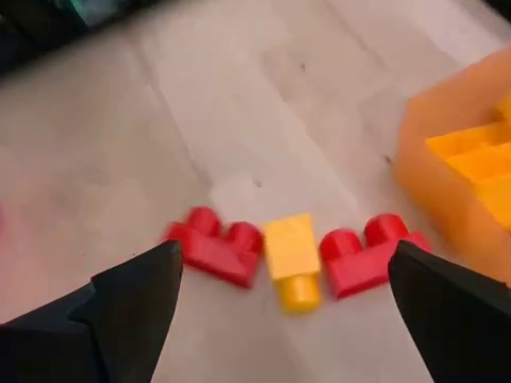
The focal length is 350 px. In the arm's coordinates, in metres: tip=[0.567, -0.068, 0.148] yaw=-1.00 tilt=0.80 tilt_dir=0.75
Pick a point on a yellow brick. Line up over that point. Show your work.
Yellow brick: at (291, 259)
Where the gripper would land: (306, 302)
Gap right in the image ≈ -0.009 m
Gap up in the image ≈ 0.027 m
Image right, in the arm's axes = (cos(yaw), sin(yaw)) = (cos(-1.00), sin(-1.00)) = (0.540, -0.841)
Image up, in the arm's axes = (-sin(yaw), cos(yaw)) = (0.841, 0.540)
Move = gap right * image right + gap up * image up = -0.009 * (0.540, -0.841) + 0.027 * (0.841, 0.540) = (0.018, 0.022) m
Goal = tip + move = (0.567, -0.068) + (0.018, 0.022) = (0.585, -0.046) m
Distance to move = sqrt(0.018^2 + 0.022^2) = 0.028 m
Lined up before the move (within 0.02 m)? 0.028 >= 0.02, so no
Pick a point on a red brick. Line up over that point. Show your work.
Red brick: at (215, 245)
Where the gripper would land: (306, 302)
Gap right in the image ≈ -0.064 m
Gap up in the image ≈ 0.041 m
Image right, in the arm's axes = (cos(yaw), sin(yaw)) = (cos(-1.00), sin(-1.00)) = (0.540, -0.841)
Image up, in the arm's axes = (-sin(yaw), cos(yaw)) = (0.841, 0.540)
Move = gap right * image right + gap up * image up = -0.064 * (0.540, -0.841) + 0.041 * (0.841, 0.540) = (0.000, 0.076) m
Goal = tip + move = (0.567, -0.068) + (0.000, 0.076) = (0.567, 0.008) m
Distance to move = sqrt(0.000^2 + 0.076^2) = 0.076 m
Lined up before the move (within 0.02 m)? 0.076 >= 0.02, so no
